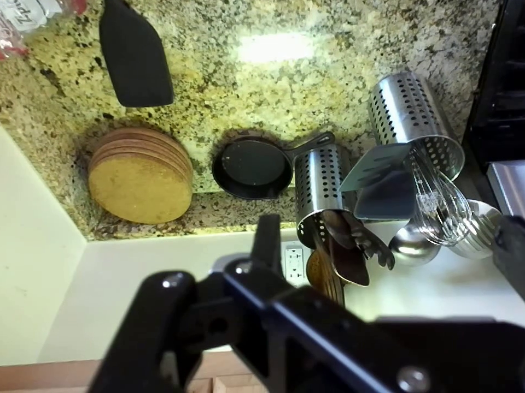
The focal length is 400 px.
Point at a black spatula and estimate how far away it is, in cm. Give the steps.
Pixel: (131, 42)
Opposite edges: (105, 60), (162, 45)
Apparent size = √((162 − 105)² + (60 − 45)²) = 59 px
Physical size ≈ 9.8 cm
Distance from the camera = focal length × physical size ÷ apparent size = 400 × 9.8 ÷ 59 = 66.4 cm
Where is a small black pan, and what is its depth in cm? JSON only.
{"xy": [253, 164], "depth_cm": 80.4}
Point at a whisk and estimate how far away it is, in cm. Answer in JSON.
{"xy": [442, 208], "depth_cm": 62.8}
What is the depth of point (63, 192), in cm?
72.2
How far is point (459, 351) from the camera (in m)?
0.086
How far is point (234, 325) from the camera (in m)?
0.116
